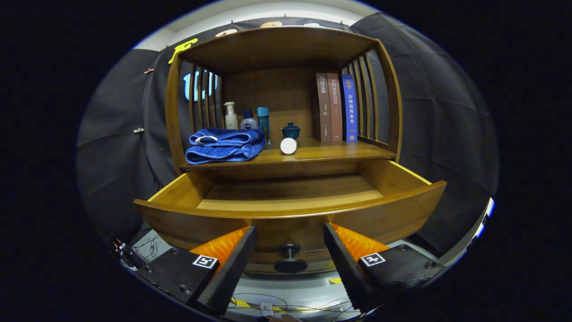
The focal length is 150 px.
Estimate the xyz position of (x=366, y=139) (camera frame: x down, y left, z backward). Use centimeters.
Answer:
(-10.2, -24.8, -41.8)

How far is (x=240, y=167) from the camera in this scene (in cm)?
28.7

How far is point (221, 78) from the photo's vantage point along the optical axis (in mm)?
488

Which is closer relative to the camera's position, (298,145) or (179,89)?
(298,145)

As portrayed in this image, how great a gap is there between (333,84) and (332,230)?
0.467m

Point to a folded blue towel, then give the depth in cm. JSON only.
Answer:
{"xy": [225, 145], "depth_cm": 29.2}

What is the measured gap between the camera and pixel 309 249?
14.7 cm

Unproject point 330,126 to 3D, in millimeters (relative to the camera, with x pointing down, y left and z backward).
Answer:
(-148, -134, -441)

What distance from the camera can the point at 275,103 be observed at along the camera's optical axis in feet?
1.842

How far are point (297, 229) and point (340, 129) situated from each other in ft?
1.324

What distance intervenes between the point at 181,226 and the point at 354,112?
1.752 feet

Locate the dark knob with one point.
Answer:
(290,260)

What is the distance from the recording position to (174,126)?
264 mm

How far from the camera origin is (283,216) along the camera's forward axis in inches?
5.18

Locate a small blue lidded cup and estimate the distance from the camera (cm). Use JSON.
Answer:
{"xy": [291, 131], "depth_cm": 48.6}

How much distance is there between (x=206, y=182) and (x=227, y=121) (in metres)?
0.249

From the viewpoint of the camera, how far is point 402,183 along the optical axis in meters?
0.236

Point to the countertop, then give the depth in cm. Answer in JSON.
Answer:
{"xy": [330, 153], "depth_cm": 32.2}

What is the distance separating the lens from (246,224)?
0.437 ft

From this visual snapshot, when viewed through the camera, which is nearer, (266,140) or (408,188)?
(408,188)

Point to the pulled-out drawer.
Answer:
(286, 209)

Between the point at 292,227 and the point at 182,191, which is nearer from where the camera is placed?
the point at 292,227
